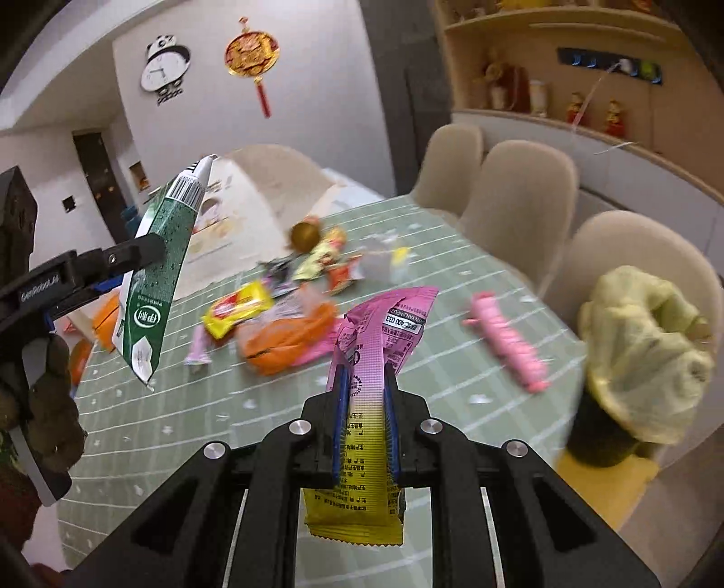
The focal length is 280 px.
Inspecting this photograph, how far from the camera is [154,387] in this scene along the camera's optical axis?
342mm

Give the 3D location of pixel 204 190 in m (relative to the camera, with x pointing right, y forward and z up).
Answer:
(-0.117, 0.171, 0.085)

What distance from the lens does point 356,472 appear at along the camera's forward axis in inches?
3.33

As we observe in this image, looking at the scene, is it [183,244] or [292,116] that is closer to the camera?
[183,244]

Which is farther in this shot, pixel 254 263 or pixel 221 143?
pixel 221 143

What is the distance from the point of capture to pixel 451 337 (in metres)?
0.330

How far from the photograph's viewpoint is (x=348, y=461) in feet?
0.288

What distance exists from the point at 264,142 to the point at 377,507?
6.865 feet

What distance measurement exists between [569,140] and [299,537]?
1146 mm

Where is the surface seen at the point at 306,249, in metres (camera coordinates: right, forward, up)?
(-0.110, 0.537, 0.108)

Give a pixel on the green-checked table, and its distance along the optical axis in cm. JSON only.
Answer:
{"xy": [443, 280], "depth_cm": 41.3}

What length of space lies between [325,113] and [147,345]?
205.2cm

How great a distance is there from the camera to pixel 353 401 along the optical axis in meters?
0.101

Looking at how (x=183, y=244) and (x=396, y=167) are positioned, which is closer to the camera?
(x=183, y=244)

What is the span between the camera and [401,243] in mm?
515

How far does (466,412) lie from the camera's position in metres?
0.253

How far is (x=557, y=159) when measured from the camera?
61.1cm

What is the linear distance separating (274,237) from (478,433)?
53.3cm

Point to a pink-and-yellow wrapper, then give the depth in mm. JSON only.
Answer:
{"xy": [376, 362], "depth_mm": 109}
